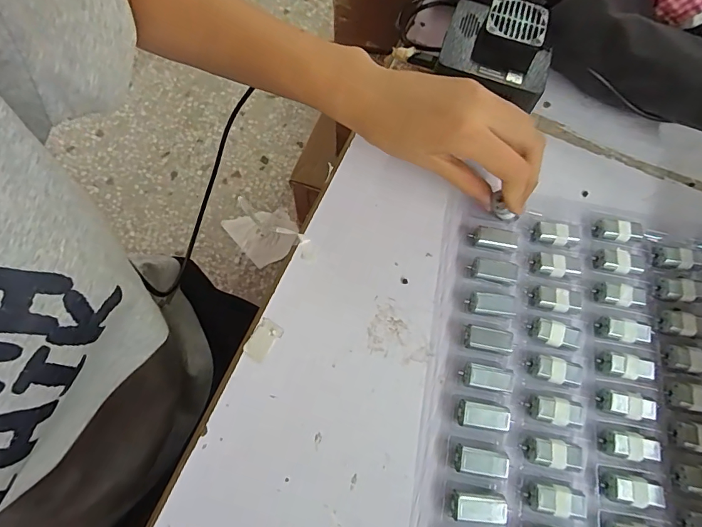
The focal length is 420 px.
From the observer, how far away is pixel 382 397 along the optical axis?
0.845ft

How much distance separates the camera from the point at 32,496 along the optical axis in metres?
0.33

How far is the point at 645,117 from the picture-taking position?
338 millimetres

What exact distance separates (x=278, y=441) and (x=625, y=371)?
216 millimetres

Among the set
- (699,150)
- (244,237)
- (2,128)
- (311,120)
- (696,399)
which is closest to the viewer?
(2,128)

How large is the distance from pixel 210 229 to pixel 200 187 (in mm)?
130

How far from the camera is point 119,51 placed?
245 millimetres

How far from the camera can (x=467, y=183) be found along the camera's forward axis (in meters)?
0.28

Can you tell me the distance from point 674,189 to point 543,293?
0.15m

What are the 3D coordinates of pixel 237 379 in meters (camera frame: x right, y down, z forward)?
(-0.069, 0.070, 0.255)

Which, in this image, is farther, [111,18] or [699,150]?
[699,150]

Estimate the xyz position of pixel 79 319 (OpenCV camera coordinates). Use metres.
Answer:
(-0.139, 0.029, 0.216)

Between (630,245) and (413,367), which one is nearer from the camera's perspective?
(413,367)

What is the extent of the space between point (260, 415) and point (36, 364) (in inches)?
4.58

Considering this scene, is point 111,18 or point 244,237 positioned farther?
point 244,237

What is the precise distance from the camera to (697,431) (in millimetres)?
251

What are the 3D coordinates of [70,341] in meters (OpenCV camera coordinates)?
(-0.143, 0.040, 0.215)

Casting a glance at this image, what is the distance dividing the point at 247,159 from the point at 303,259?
0.97 meters

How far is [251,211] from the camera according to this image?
3.700 feet

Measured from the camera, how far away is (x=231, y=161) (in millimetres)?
1166

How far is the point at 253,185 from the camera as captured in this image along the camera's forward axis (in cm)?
115.3

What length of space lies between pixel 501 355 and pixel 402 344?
6.2cm

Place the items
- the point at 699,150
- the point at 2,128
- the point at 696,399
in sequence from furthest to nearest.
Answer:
the point at 699,150 → the point at 696,399 → the point at 2,128
